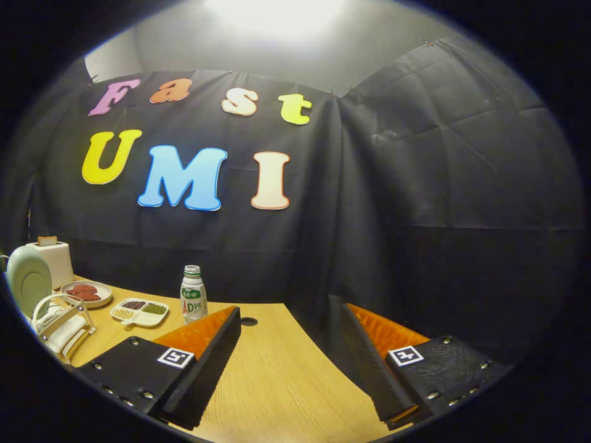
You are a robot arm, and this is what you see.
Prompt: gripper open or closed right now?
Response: The gripper is open, with a wide gap between its two fingers.

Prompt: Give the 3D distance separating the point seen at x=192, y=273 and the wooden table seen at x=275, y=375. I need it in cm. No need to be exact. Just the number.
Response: 30

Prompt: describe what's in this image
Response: A wrist-camera view of a table with a white bottle, a divided dish, a plate of reddish food and other items on the left, in front of a black backdrop with colorful letters spelling "Fast UMI".

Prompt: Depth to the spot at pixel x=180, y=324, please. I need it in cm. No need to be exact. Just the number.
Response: 42

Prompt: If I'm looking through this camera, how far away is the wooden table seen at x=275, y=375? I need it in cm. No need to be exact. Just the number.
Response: 27

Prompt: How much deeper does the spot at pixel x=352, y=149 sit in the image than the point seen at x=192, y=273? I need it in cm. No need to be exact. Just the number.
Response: 51

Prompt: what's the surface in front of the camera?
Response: It's a light wooden tabletop.

